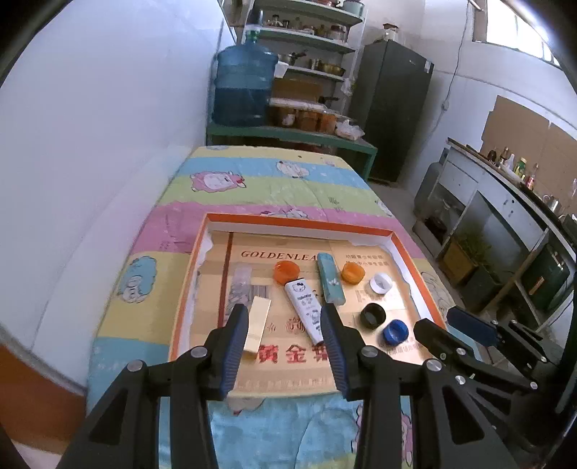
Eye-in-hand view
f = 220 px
- Given the surface at (273, 184) and the surface at (146, 109), return the one closer to the camera.
- The surface at (146, 109)
- Is the surface at (461, 253) further back in the scene than the surface at (374, 145)?
- No
- What's the depth to the surface at (442, 111) (mm)?
- ~1406 millimeters
- Kindly provide the distance between the surface at (273, 184) and the surface at (146, 109). Give it in mm.
- ~301 millimeters
